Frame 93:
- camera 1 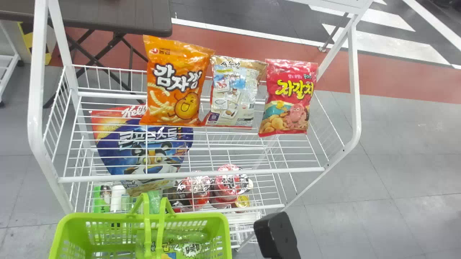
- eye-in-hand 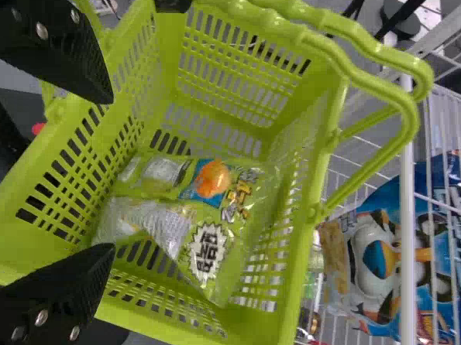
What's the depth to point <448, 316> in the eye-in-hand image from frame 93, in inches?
14.1
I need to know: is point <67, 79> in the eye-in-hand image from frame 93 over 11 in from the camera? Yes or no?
no
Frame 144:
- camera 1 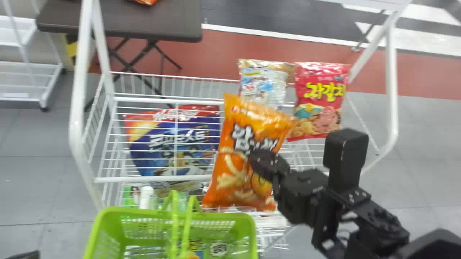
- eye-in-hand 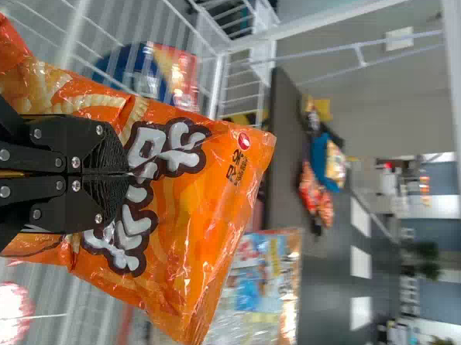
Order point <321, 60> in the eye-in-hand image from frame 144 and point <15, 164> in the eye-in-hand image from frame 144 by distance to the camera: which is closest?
point <15, 164> in the eye-in-hand image from frame 144
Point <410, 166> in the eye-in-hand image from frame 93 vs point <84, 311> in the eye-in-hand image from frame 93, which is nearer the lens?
point <84, 311> in the eye-in-hand image from frame 93
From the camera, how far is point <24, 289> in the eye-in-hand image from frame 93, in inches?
4.4
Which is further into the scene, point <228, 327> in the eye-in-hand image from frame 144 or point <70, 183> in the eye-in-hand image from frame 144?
point <228, 327> in the eye-in-hand image from frame 144
